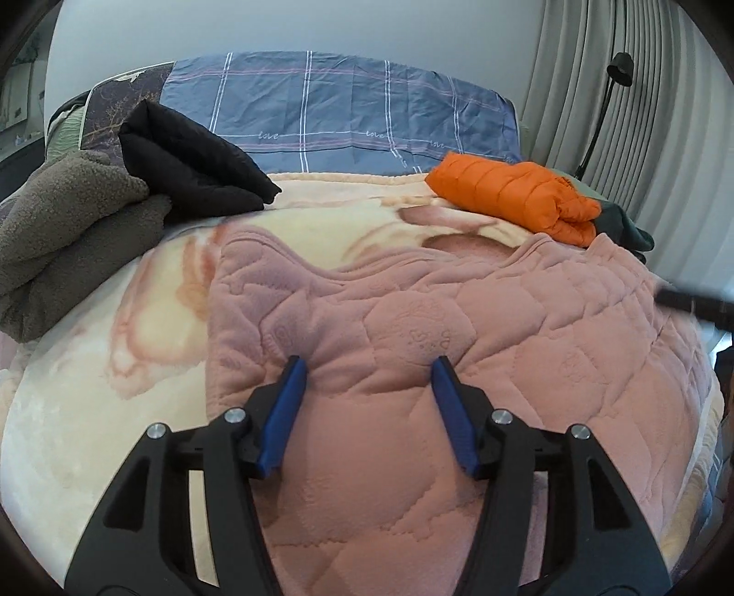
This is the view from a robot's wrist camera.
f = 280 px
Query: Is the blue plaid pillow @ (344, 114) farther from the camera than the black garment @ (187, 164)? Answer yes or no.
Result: yes
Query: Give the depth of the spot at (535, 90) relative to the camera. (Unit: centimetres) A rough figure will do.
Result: Roughly 113 centimetres.
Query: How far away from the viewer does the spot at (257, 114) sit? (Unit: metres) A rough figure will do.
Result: 0.77 metres.
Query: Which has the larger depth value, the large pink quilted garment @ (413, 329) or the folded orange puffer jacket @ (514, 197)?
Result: The more distant is the folded orange puffer jacket.
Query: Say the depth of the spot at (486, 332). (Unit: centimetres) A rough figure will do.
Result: I'd say 13 centimetres.
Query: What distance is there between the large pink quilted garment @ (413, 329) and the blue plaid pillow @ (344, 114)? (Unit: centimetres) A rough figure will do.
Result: My estimate is 98 centimetres.
